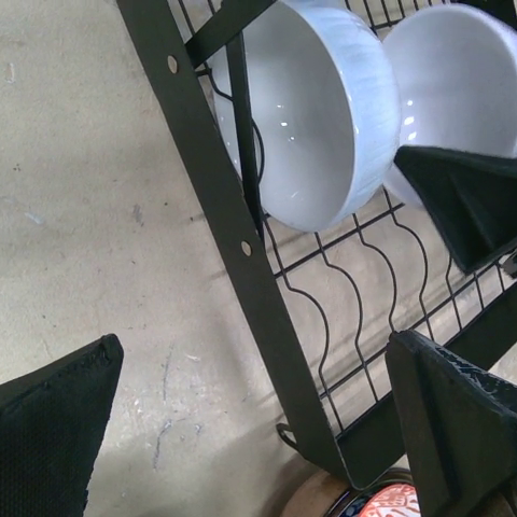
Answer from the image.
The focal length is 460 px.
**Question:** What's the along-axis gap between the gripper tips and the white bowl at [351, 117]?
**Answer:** about 90 mm

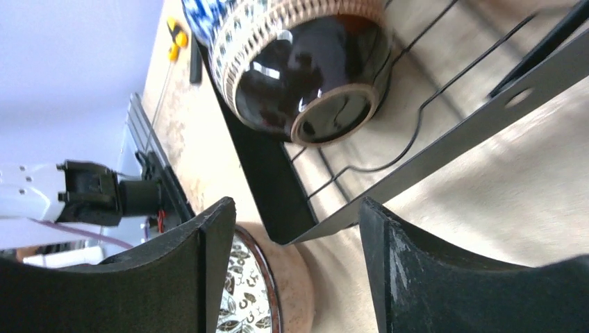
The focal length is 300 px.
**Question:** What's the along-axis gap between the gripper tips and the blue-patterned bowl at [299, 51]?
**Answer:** about 49 mm

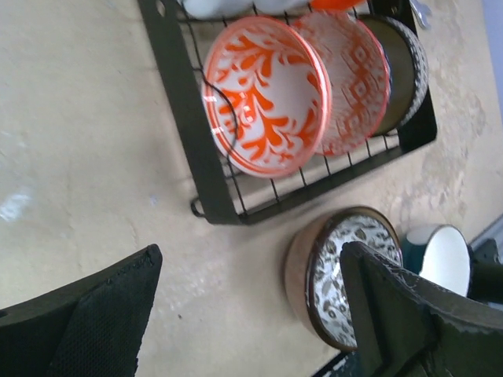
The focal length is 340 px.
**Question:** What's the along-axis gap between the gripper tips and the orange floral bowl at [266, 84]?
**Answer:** about 180 mm

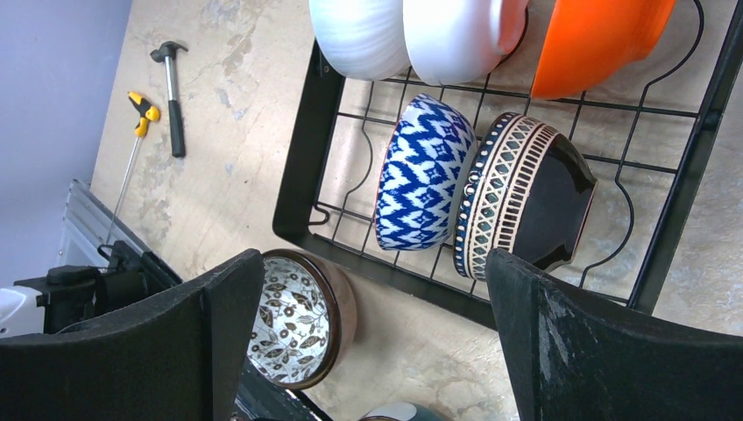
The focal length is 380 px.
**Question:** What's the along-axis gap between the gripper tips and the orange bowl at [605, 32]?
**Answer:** about 114 mm

